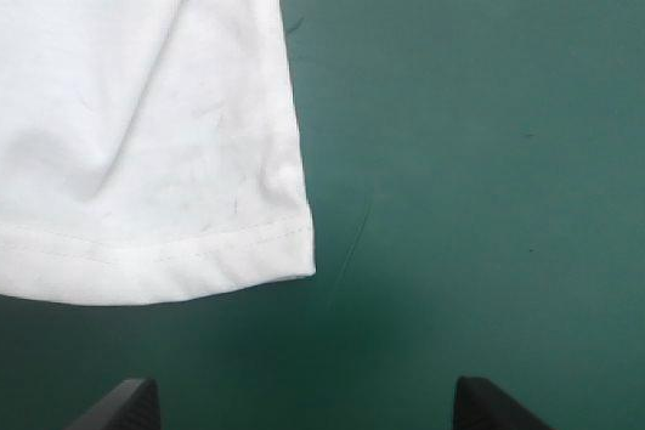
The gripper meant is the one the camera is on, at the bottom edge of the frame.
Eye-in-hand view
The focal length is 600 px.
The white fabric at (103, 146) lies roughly 12 centimetres from the fingertips.
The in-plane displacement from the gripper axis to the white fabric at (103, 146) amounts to 7 centimetres left and 4 centimetres up.
